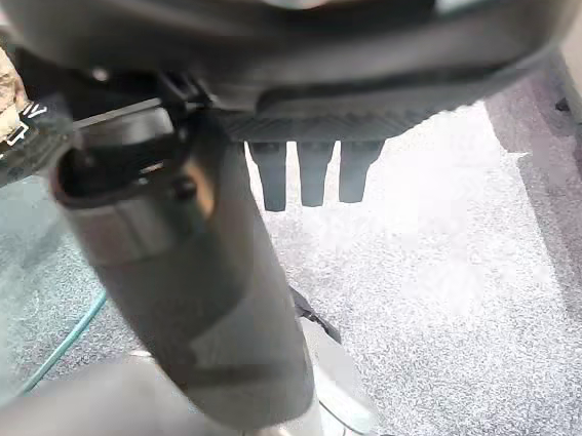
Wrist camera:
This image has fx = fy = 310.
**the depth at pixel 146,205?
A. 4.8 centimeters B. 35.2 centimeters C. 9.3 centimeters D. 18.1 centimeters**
A

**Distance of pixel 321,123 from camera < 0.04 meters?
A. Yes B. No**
B

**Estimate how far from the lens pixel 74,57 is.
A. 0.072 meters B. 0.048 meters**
B

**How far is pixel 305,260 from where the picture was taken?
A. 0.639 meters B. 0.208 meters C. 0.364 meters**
A

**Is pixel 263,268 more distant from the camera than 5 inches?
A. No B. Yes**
A

